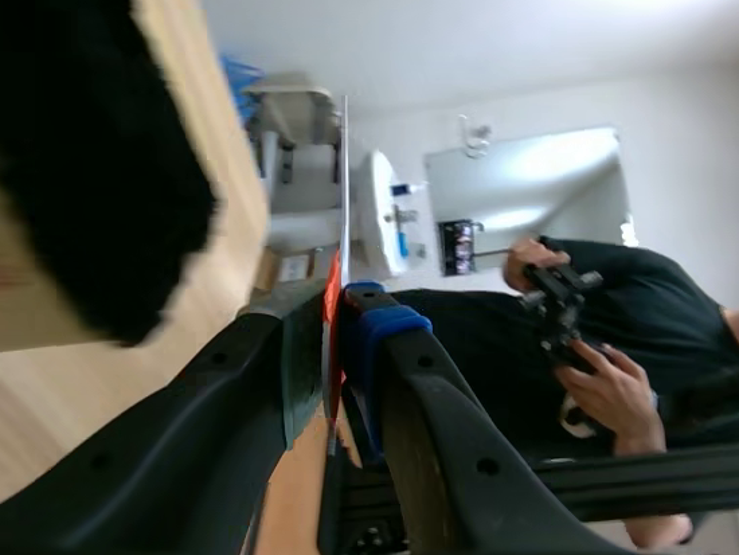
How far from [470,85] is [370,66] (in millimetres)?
515

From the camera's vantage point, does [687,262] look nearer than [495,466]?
No

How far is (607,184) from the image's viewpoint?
8.530 ft

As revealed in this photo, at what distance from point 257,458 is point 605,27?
2.340m

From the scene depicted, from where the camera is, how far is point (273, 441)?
0.098m

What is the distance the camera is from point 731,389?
76.8cm

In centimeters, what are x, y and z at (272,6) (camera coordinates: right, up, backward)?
(-32.1, 89.8, -175.0)

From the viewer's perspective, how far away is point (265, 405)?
0.093 meters

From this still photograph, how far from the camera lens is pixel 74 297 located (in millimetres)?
128

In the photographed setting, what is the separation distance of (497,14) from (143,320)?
6.712ft

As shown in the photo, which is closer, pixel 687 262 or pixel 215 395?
pixel 215 395

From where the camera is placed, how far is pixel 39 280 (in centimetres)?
12.9

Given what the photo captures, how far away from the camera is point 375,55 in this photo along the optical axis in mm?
2102

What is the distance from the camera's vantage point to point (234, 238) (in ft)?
1.638

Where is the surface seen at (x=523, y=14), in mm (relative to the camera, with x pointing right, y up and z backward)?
(557, 953, -1883)

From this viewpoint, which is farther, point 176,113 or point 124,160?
point 176,113

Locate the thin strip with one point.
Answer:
[343,180]

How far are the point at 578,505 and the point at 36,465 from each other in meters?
0.651
